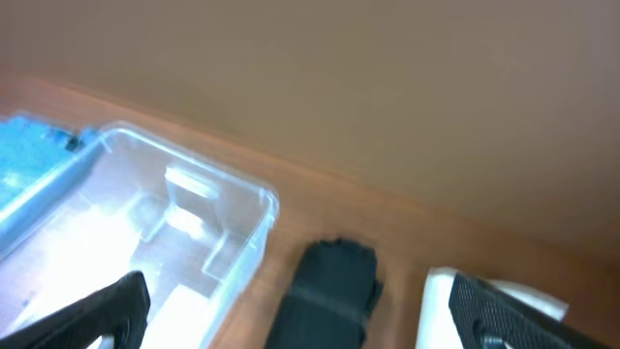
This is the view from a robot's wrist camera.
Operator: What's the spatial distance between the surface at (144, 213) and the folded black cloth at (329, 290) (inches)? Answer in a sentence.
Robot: It's about 12.6 in.
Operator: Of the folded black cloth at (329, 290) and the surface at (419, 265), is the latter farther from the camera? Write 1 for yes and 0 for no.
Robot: 1
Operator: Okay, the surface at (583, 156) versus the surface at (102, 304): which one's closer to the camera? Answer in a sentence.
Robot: That's the surface at (102, 304).
